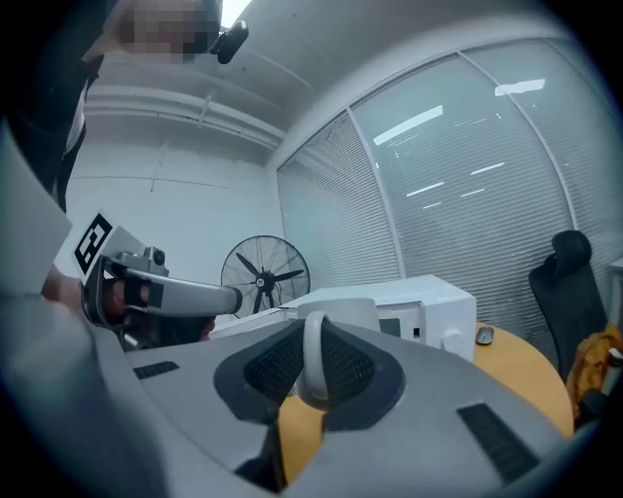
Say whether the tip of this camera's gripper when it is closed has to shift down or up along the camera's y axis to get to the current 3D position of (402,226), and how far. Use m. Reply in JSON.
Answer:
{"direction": "up", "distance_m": 0.184}

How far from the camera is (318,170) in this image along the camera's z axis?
123.5 cm

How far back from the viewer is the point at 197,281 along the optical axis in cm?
110.6

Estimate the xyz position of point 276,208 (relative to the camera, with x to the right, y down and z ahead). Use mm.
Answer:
(-418, -463, 1647)

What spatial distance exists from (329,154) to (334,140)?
133 mm

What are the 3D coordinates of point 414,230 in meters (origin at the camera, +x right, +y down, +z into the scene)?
(0.570, -0.105, 0.733)

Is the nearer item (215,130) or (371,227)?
(371,227)

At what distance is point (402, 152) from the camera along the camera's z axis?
74.1 centimetres

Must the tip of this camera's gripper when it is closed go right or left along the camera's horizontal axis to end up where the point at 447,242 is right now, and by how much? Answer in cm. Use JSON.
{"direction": "right", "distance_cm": 70.4}

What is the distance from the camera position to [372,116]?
33.36 inches

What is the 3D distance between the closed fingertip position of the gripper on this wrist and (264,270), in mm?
1165

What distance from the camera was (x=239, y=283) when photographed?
114.6cm

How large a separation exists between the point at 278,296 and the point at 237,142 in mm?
2111

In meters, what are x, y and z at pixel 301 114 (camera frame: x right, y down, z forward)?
(-0.140, -1.594, 1.385)

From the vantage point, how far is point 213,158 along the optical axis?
1420mm

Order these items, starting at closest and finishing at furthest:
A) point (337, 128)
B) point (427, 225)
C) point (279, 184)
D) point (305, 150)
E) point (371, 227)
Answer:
point (427, 225)
point (371, 227)
point (337, 128)
point (305, 150)
point (279, 184)

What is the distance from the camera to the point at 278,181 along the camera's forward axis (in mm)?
1675

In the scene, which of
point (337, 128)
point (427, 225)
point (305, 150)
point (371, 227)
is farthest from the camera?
point (305, 150)

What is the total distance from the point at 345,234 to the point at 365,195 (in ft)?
1.041

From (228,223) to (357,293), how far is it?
1481mm

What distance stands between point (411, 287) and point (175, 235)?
168.2 cm

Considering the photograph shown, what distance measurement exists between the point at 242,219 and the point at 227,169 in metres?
0.689

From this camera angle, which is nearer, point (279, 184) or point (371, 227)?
point (371, 227)

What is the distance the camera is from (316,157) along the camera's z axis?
4.094 ft

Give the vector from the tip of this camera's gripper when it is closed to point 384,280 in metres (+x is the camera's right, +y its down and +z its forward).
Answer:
(0.451, 0.148, 0.754)

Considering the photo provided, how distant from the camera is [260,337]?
74mm

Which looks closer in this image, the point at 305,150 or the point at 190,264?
the point at 190,264
